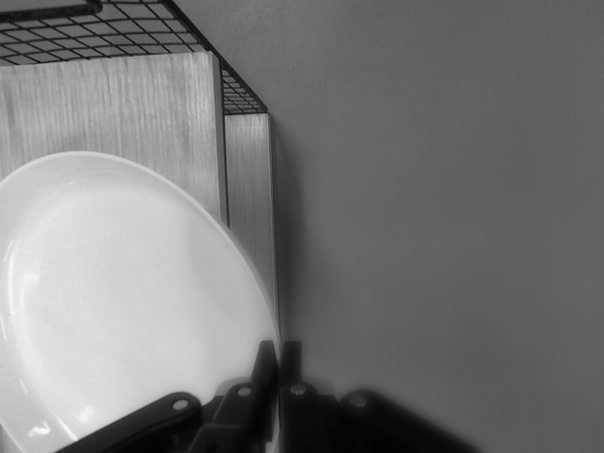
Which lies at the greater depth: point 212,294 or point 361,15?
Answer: point 361,15
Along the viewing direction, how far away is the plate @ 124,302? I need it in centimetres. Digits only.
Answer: 17.5
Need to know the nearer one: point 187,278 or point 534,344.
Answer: point 187,278
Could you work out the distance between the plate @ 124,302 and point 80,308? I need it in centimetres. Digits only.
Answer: 2.6
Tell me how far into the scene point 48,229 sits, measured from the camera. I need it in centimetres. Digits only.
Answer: 17.4
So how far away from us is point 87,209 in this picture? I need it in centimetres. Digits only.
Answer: 16.7
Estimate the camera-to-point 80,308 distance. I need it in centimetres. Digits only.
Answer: 18.1
